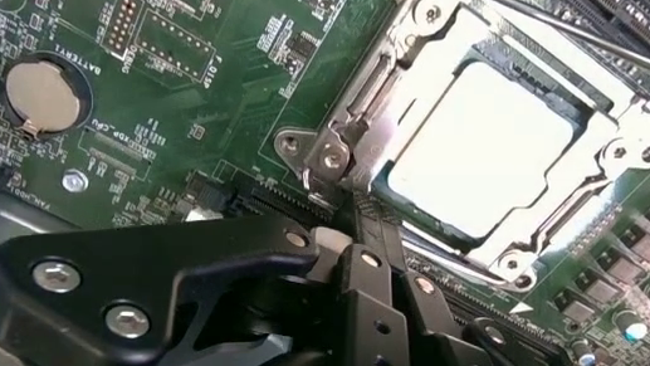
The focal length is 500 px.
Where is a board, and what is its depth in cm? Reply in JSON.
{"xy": [209, 79], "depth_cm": 14.0}
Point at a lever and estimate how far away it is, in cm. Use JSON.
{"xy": [585, 35], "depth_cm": 13.1}
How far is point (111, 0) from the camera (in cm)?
13.0
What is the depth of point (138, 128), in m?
0.148
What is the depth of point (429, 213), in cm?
15.3
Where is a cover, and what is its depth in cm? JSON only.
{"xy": [434, 42], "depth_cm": 12.8}
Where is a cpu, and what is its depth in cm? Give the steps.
Position in the image: (490, 142)
Opposite edges: (438, 218), (528, 91)
Size in pixels = sqrt((528 - 438)**2 + (218 - 91)**2) = 156 px
Physical size ~ 4.3 cm
Distance from the camera = focal length * physical size / size in pixels = 500 * 4.3 / 156 = 13.8 cm
